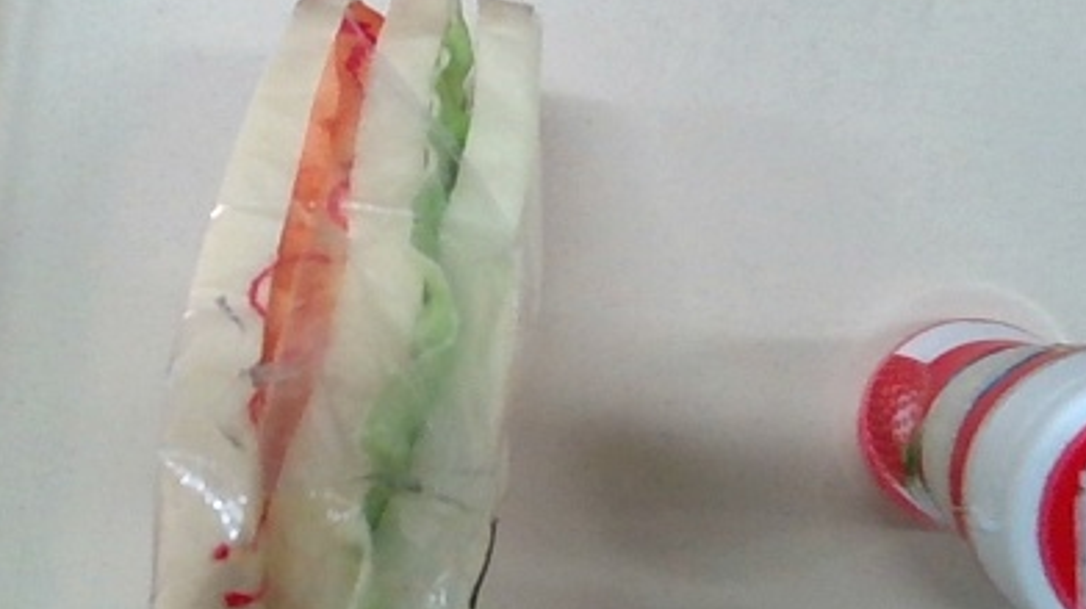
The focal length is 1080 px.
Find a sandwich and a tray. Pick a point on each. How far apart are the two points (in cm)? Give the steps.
Sandwich: pixel (364, 275), depth ≈ 12.4 cm
Tray: pixel (849, 117), depth ≈ 24.4 cm
Gap across the image ≈ 11.1 cm
Depth gap = 24.4 - 12.4 = 12.0 cm
Total distance = √(gap across the image² + depth gap²) = √(11.1² + 12.0²) = 16.3 cm
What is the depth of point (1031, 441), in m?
0.167
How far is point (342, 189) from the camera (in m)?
0.132
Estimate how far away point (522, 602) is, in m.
0.252
